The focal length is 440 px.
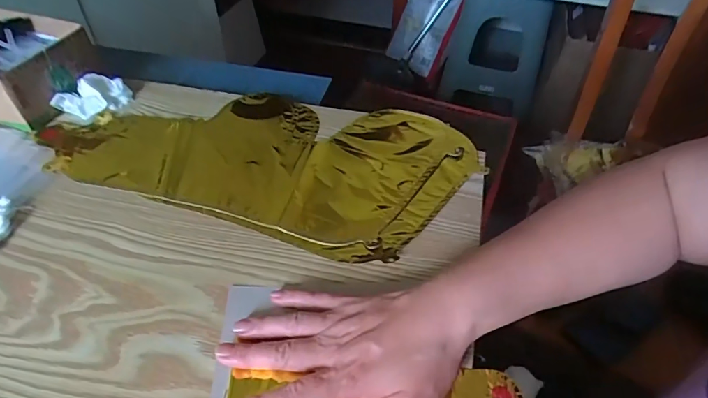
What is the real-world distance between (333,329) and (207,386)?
0.10m

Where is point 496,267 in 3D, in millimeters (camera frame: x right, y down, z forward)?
(98, 47, 304)

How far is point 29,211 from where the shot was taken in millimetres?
423

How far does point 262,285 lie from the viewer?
36.4 centimetres

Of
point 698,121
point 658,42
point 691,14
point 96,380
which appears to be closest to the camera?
point 96,380

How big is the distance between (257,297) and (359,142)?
8.47 inches

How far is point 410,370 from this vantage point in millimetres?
276

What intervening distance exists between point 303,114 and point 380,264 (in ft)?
0.77

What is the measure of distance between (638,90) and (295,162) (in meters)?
1.68

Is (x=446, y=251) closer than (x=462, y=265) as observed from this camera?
No

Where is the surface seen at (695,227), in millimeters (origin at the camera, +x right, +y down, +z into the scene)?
(223, 19, 290)

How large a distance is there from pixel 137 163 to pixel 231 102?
0.435ft

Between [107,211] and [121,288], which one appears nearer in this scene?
[121,288]

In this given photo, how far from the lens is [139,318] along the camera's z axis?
343 millimetres

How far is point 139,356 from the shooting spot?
0.32 metres

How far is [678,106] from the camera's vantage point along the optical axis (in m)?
0.86

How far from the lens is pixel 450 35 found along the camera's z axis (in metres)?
2.02

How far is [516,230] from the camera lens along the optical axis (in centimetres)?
33.0

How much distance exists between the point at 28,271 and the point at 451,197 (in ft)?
1.24

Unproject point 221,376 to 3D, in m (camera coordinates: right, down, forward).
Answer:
(-0.093, 0.124, 0.310)

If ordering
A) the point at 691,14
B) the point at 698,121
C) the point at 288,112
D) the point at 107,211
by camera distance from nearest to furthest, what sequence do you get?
the point at 107,211 < the point at 288,112 < the point at 691,14 < the point at 698,121

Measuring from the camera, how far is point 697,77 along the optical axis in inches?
32.61

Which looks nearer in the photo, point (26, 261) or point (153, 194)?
point (26, 261)
